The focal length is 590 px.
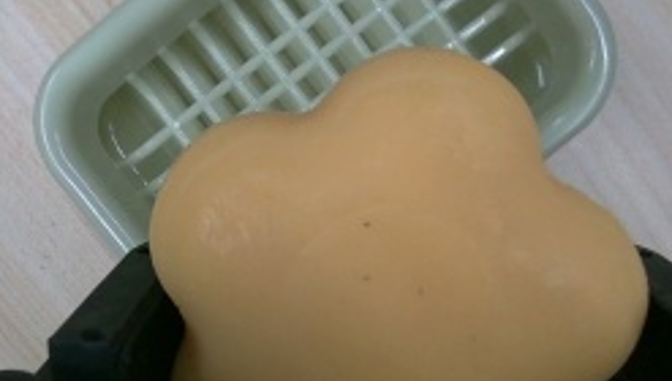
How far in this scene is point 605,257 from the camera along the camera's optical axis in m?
0.070

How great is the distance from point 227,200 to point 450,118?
0.091ft

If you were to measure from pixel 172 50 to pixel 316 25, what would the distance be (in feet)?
0.121

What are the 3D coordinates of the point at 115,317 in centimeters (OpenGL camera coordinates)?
(-2.6, -1.5, -7.0)

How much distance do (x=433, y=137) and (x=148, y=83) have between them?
0.100 metres

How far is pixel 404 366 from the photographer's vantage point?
0.222 ft

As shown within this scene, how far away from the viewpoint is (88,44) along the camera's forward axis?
13.5 centimetres

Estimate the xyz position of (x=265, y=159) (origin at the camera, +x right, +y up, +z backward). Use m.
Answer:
(-0.008, 0.004, -0.072)

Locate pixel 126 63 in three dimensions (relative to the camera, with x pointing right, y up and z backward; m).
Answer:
(-0.049, 0.030, -0.141)

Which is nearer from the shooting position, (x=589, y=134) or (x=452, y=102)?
(x=452, y=102)

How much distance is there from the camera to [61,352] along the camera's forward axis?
6.4 centimetres

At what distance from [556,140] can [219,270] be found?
0.311 feet

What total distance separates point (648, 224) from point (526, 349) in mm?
125

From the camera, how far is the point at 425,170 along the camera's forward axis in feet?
0.224

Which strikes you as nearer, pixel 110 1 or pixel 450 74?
pixel 450 74

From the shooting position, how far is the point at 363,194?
0.068m

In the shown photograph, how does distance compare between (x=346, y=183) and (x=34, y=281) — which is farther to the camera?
(x=34, y=281)

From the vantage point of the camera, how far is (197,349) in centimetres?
7.6

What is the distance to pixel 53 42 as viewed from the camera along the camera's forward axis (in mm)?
166

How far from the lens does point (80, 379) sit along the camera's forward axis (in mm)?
65

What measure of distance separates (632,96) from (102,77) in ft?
0.464
